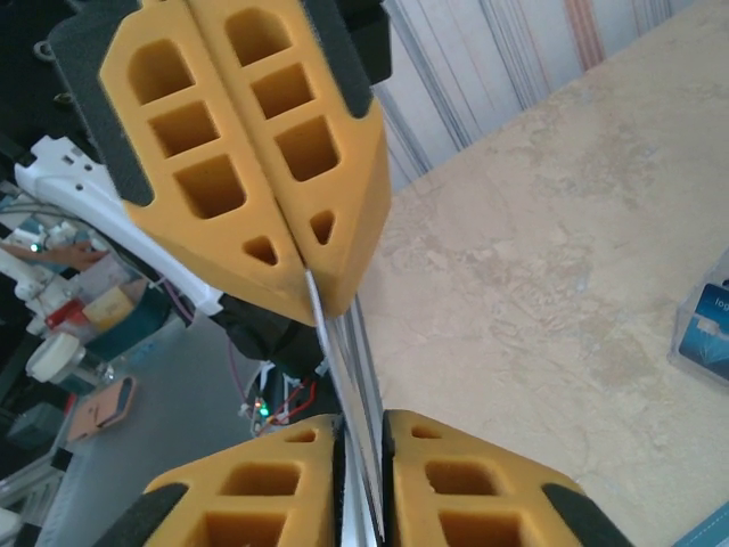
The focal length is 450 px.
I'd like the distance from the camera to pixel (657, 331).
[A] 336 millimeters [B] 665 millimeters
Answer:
[A] 336 millimeters
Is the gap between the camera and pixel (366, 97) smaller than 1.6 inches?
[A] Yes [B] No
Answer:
[B] No
